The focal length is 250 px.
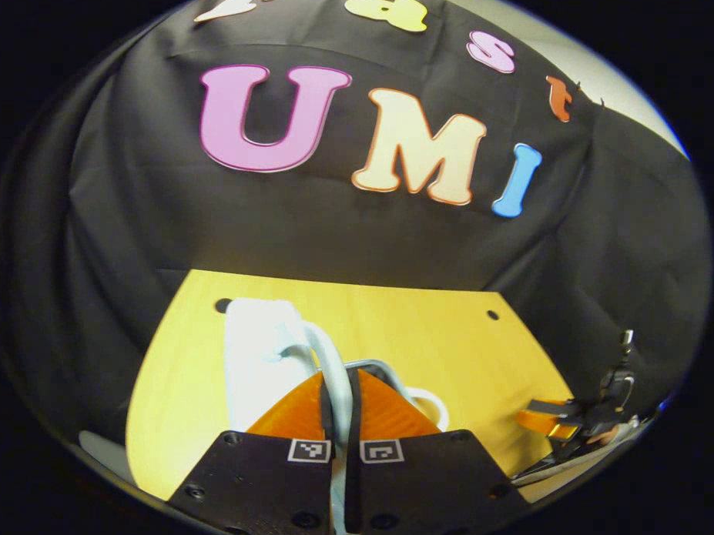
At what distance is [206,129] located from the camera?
1.280 ft

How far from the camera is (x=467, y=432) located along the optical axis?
6.3 cm

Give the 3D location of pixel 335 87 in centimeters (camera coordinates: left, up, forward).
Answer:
(4.0, 44.0, 39.4)

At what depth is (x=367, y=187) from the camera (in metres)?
0.579

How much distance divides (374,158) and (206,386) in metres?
0.664

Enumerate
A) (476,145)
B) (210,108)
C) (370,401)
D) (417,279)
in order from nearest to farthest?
(370,401) → (210,108) → (476,145) → (417,279)

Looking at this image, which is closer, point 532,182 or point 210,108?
point 210,108

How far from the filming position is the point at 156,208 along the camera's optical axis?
47.6 cm

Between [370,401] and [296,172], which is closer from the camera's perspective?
[370,401]

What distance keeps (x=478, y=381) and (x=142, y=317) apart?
1.162 m

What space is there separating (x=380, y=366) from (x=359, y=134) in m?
0.557

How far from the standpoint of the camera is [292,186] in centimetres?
54.0

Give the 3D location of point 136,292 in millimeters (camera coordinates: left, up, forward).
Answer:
(772, -98, 606)

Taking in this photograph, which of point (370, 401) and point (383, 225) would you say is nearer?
point (370, 401)

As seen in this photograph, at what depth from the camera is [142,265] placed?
1.842ft

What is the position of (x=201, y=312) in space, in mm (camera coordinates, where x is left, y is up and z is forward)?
(381, -125, 511)

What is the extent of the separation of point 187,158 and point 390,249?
2.056 ft

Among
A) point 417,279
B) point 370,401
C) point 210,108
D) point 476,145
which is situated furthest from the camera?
point 417,279

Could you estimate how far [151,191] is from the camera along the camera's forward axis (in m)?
0.440

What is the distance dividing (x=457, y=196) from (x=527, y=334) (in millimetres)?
602

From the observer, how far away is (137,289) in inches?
23.73

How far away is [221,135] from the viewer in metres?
0.412

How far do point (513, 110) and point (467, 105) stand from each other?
7.92 inches
